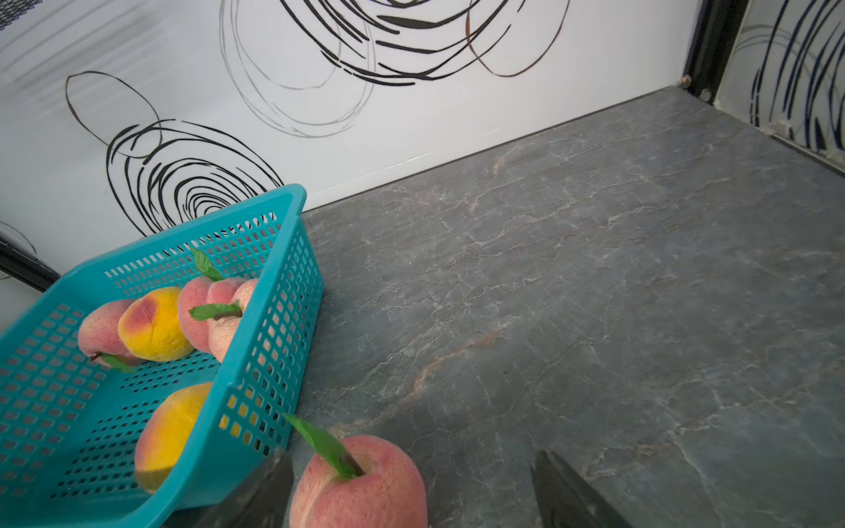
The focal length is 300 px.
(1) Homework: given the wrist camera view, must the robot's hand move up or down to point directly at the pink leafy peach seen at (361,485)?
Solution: down
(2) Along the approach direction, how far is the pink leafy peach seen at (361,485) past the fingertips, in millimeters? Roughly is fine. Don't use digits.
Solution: twenty millimetres
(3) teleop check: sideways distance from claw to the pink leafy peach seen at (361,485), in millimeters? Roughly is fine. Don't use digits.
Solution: left twenty-six millimetres
